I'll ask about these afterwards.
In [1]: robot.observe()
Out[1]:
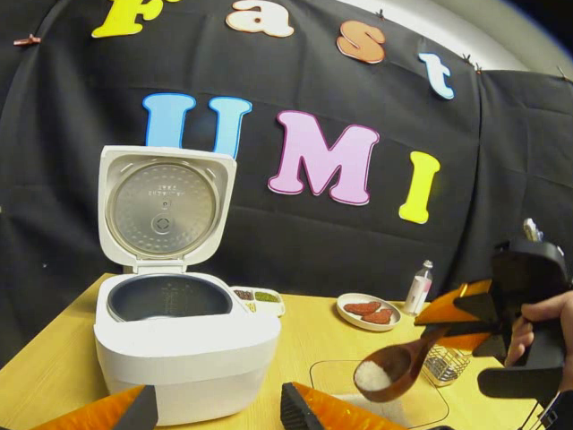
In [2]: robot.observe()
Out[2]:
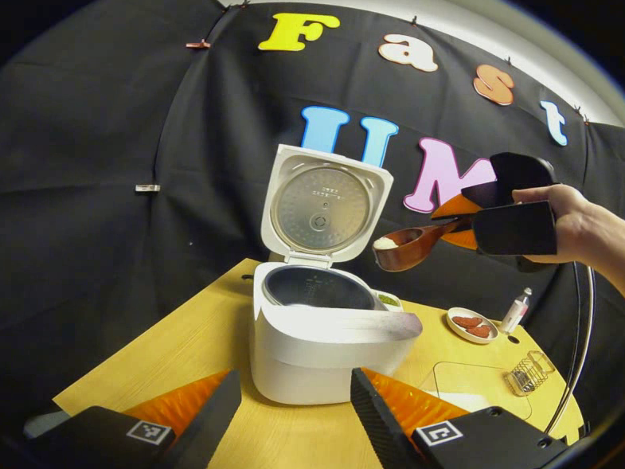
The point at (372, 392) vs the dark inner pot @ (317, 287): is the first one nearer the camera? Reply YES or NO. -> YES
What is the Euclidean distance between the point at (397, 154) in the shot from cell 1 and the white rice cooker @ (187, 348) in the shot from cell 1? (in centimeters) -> ~95 centimeters
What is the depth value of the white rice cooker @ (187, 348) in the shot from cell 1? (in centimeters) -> I'd estimate 24 centimeters.
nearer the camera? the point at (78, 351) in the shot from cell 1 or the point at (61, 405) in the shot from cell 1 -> The point at (61, 405) in the shot from cell 1 is in front.
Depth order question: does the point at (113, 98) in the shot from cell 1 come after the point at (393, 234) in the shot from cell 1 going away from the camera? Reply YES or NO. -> NO
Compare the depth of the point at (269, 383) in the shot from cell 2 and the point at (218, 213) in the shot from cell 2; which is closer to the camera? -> That's the point at (269, 383) in the shot from cell 2.
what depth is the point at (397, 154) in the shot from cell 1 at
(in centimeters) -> Around 95 centimeters.
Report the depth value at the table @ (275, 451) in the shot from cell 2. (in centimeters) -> Depth: 20 centimeters.
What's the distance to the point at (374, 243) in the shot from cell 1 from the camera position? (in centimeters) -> 95 centimeters or so.
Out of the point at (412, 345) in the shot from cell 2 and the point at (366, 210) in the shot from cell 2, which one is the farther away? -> The point at (366, 210) in the shot from cell 2 is the farther one.
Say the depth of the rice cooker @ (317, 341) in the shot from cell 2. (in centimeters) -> Somewhere near 25 centimeters.
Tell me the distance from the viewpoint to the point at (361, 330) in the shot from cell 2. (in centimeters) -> It's 27 centimeters away.
